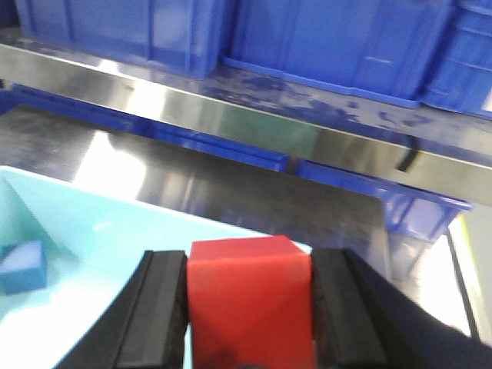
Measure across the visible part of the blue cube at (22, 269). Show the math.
Real size ≈ 4.5 cm
Edges: (18, 245), (26, 291)
Size in the image = sqrt((26 - 18)^2 + (291 - 245)^2) = 47 px
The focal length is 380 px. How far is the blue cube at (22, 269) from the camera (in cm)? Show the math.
Distance from the camera = focal length * real size / size in the image = 380 * 4.5 / 47 = 36.4 cm
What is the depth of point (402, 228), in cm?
112.0
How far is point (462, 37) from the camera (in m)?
0.59
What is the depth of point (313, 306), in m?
0.10
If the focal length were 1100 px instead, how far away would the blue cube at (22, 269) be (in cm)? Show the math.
Distance from the camera = focal length * real size / size in the image = 1100 * 4.5 / 47 = 105.3 cm
